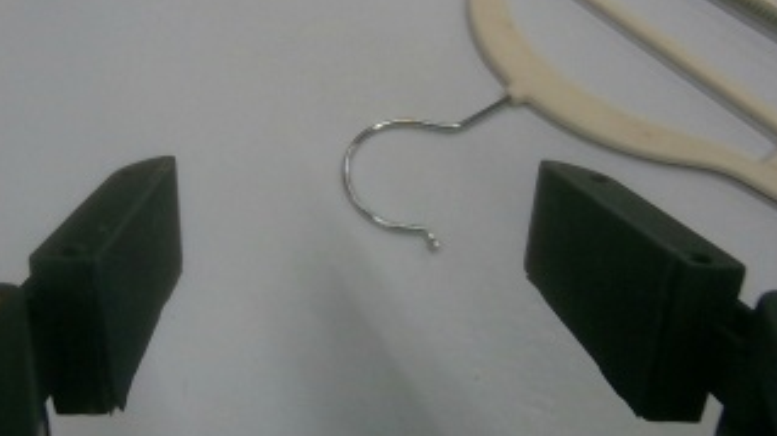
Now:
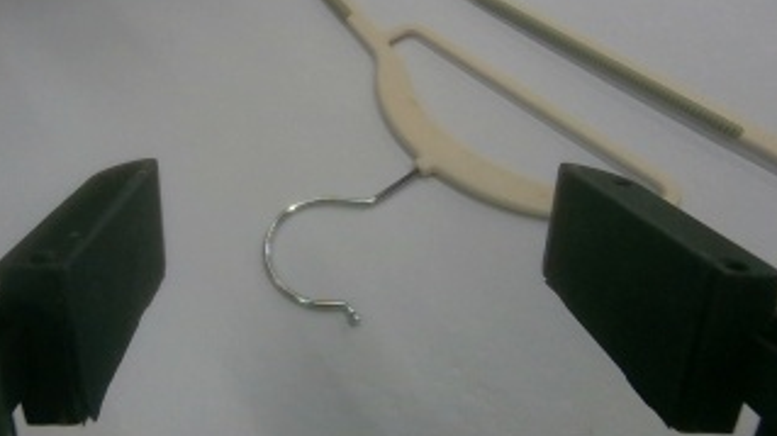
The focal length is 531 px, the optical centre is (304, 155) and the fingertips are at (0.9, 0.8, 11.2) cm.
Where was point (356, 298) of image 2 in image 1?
[438, 223]
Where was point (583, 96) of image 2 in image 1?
[702, 29]
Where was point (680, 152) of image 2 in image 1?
out of view
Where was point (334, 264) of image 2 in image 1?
[415, 187]
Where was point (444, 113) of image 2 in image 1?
[541, 38]
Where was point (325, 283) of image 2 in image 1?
[404, 206]
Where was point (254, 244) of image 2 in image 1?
[332, 161]
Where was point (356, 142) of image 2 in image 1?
[443, 64]
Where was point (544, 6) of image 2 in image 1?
out of view
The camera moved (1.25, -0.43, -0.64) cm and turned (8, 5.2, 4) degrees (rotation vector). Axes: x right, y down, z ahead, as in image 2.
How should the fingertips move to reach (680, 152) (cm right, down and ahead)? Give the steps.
Match in image 1: out of view, so can't triangulate
Depth by eye ≈ 22.5 cm
Right of the camera ≈ 16.1 cm
Down from the camera ≈ -0.1 cm
From the fingertips = (right, down, depth) − fingertips = (16.1, -0.1, 22.5) − (0.9, 0.8, 11.2) = (15.2, -0.9, 11.3) cm
Would closing now pinch that exact spot? no
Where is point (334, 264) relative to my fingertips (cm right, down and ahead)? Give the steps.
Match in image 1: (415, 187)
Lens distortion: small
Corrected for the turn = (415, 187) rotated by (-8, -5.2, -4) degrees = (371, 255)
Parallax in x = 371 − 334 = 37 px
Pixels from centre = 371 − 304 = 67 px
Depth = (focal length × move right − pixels from centre × move ahead) / parallax = (531 × 1.25 − 67 × (-0.64)) / 37 = (663.75 − (-42.88)) / 37 = 706.63 / 37 = 19.1 cm
Right of the camera = (x − centre x) × depth / focal length = (334 − 304) × 19.1 / 531 = 1.1 cm
Down from the camera = (y − centre y) × depth / focal length = (264 − 155) × 19.1 / 531 = 3.9 cm
From the fingertips = (right, down, depth) − fingertips = (1.1, 3.9, 19.1) − (0.9, 0.8, 11.2) = (0.2, 3.1, 7.9) cm
Would closing now pinch that exact spot? no
